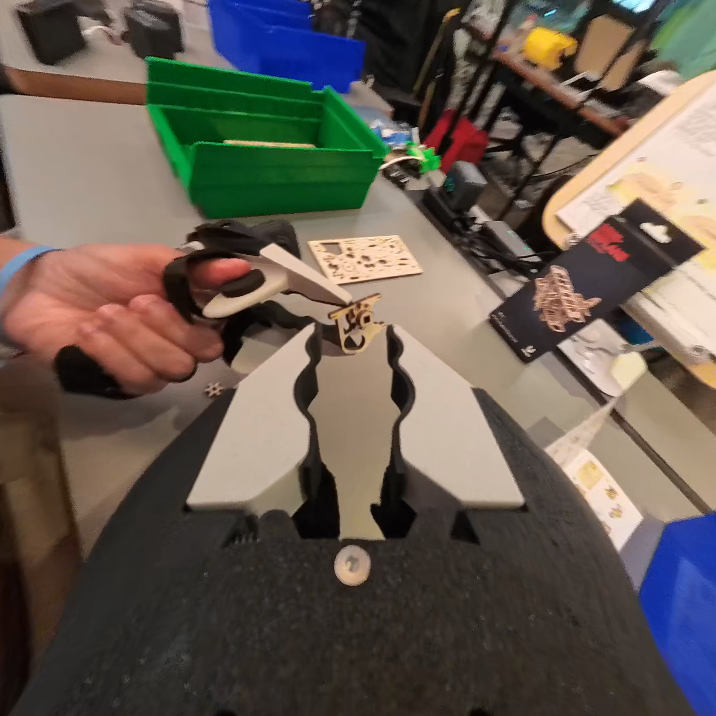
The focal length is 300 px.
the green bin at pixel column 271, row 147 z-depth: 370mm.
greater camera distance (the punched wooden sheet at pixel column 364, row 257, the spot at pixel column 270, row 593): The punched wooden sheet at pixel column 364, row 257.
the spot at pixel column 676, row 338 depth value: 348mm.
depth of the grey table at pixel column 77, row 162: 403mm.
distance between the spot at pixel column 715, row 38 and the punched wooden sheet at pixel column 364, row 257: 5978mm.
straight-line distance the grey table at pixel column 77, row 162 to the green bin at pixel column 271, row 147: 272mm.
